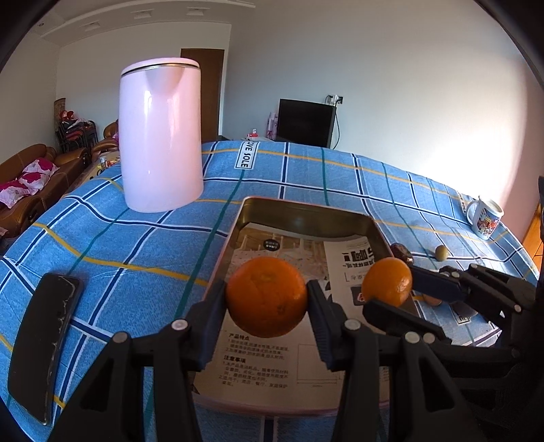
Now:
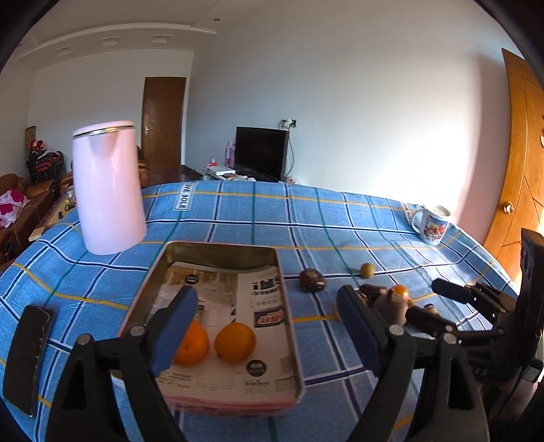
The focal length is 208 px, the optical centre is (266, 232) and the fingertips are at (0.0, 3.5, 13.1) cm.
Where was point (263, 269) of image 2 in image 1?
[352, 239]
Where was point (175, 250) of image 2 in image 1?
[252, 208]
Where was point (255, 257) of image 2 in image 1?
[345, 224]
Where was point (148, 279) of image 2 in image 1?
[229, 239]
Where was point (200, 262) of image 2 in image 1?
[280, 225]
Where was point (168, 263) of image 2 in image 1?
[242, 223]
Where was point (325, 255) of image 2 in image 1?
[401, 232]
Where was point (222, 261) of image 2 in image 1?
[307, 225]
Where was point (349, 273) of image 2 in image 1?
[425, 254]
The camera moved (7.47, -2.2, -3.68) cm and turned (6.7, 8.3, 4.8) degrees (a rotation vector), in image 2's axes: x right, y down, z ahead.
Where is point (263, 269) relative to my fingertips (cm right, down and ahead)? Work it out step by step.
Match in image 1: (352, 239)
Lens distortion: too large to triangulate
Depth ~ 28.7 cm
Right of the camera = (x - centre x) * depth / focal length = (263 - 266) * 28.7 / 208 = -0.4 cm
Down from the camera = (y - centre y) * depth / focal length = (269 - 232) * 28.7 / 208 = 5.1 cm
From the fingertips = (right, down, depth) - fingertips = (-0.4, 5.1, 28.7) - (0.0, 3.5, 13.1) = (-0.4, 1.6, 15.6) cm
Between the fingers? no
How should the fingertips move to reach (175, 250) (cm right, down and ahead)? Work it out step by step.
Match in image 1: (252, 208)
Lens distortion: too large to triangulate
Depth ~ 26.9 cm
Right of the camera ~ -12.5 cm
Down from the camera ~ 2.4 cm
From the fingertips = (right, down, depth) - fingertips = (-12.5, 2.4, 26.9) - (0.0, 3.5, 13.1) = (-12.5, -1.1, 13.8) cm
Between the fingers? no
